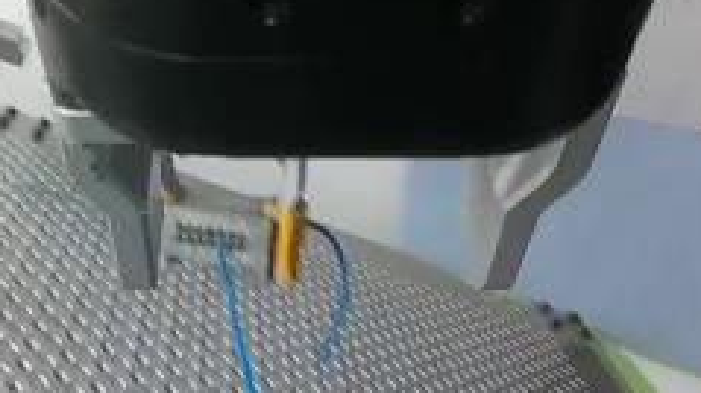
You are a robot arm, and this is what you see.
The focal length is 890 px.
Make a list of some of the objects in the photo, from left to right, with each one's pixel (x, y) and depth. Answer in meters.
- gray terminal block connector: [192, 236], 0.339 m
- yellow connector: [288, 221], 0.334 m
- blue wire: [332, 338], 0.632 m

